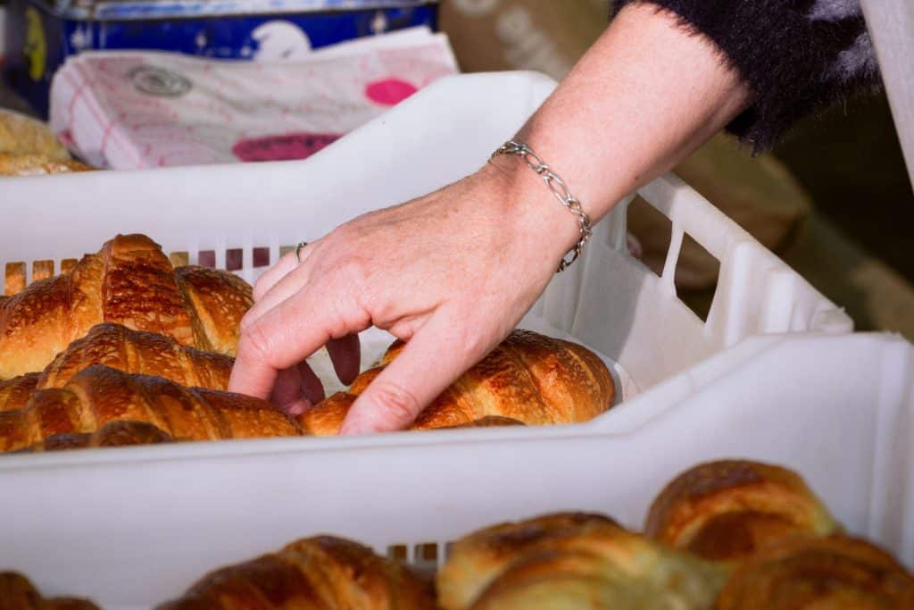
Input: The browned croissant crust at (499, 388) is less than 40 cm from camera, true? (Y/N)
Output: N
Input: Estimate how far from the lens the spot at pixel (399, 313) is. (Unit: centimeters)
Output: 72.7 cm
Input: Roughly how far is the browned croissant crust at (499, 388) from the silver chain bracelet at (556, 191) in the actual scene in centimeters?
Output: 9.0 cm
